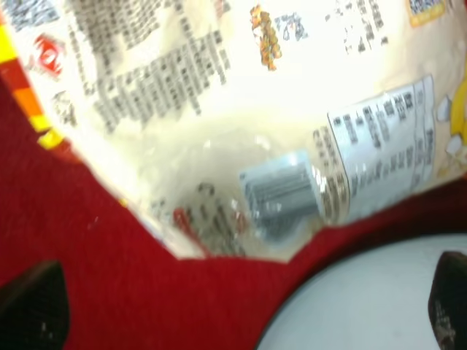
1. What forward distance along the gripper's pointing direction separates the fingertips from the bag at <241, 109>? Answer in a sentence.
Along the tool axis, the bag at <241, 109> sits beyond the tool tip by 0.06 m.
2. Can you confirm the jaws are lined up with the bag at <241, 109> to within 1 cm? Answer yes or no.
no
